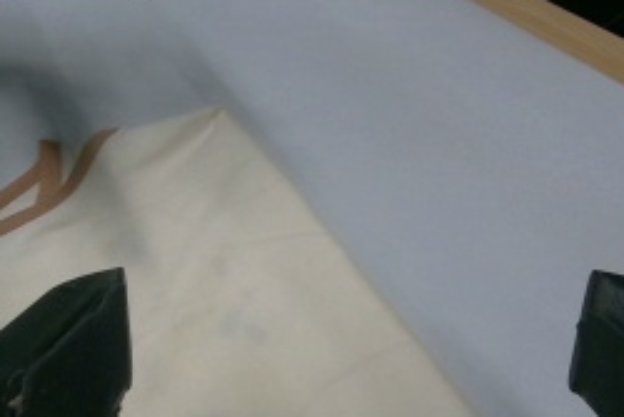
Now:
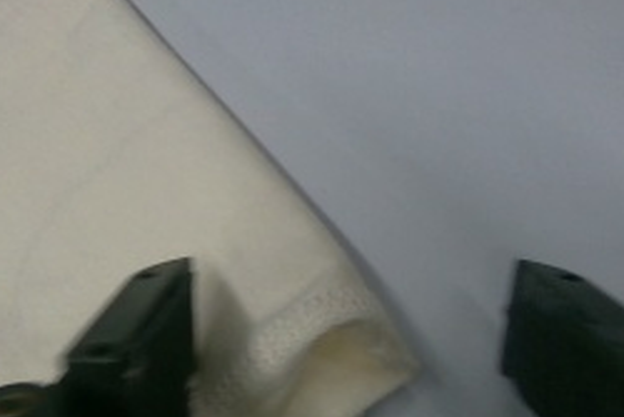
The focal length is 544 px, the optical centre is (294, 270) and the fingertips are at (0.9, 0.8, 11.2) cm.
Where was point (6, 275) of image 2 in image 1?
out of view
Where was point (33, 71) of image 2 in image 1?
[294, 294]
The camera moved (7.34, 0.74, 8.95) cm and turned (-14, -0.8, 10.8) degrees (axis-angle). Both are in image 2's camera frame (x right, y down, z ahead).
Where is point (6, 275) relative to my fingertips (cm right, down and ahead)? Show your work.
Same point in image 1: out of view, so can't triangulate
Depth ≈ 12.5 cm
Right of the camera = (x - centre x) × depth / focal length = (6 - 294) × 12.5 / 544 = -6.6 cm
Down from the camera = (y - centre y) × depth / focal length = (275 - 270) × 12.5 / 544 = 0.1 cm
Offset = (right, down, depth) - fingertips = (-6.6, 0.1, 12.5) - (0.9, 0.8, 11.2) = (-7.5, -0.7, 1.3) cm
If I closed now, would that point be between the fingertips? no
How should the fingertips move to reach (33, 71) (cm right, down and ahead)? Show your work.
Same point in image 1: (294, 294)
Lens distortion: small
With the camera's turn undone = (294, 294) rotated by (14, 0.8, -10.8) degrees = (294, 159)
Disparity in x = 294 - 33 = 261 px
Pixels from centre = 294 - 294 = 0 px
Depth = (focal length × move right - pixels from centre × move ahead) / disparity = (544 × 7.34 - 0 × 8.95) / 261 = (3992.96 - 0) / 261 = 3992.96 / 261 = 15.3 cm
Right of the camera = (x - centre x) × depth / focal length = (33 - 294) × 15.3 / 544 = -7.3 cm
Down from the camera = (y - centre y) × depth / focal length = (71 - 270) × 15.3 / 544 = -5.6 cm
Offset = (right, down, depth) - fingertips = (-7.3, -5.6, 15.3) - (0.9, 0.8, 11.2) = (-8.2, -6.4, 4.1) cm
If I closed now, would that point be between the fingertips? no
